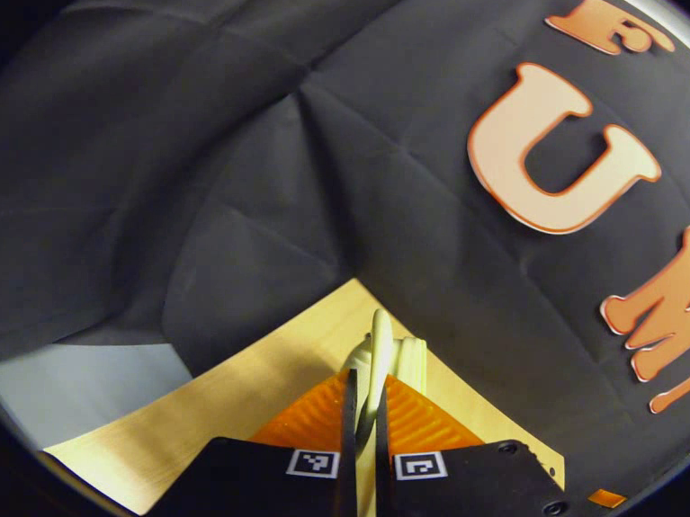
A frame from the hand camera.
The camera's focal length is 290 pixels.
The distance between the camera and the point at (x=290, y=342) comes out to 45.9 centimetres.
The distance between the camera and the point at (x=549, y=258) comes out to 47.0 centimetres.
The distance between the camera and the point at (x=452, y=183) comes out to 51.2 centimetres.
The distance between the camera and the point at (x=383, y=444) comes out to 7.8 centimetres.
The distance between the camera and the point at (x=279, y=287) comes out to 76.0 centimetres.
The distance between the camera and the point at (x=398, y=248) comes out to 62.8 centimetres.
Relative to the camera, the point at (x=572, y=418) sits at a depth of 53.5 centimetres.
